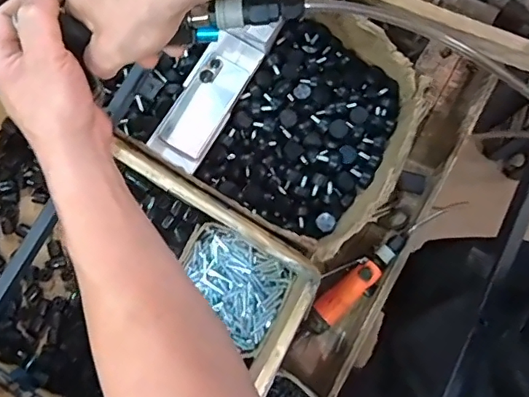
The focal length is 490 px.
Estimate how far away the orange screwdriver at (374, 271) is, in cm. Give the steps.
Opposite edges: (310, 334), (438, 210)
Physical span across the line of sight ≈ 28.0 cm
Span in pixels = √((438 − 310)² + (334 − 210)²) = 178 px
Depth = focal length × physical span / span in pixels = 490 × 28.0 / 178 = 77.1 cm
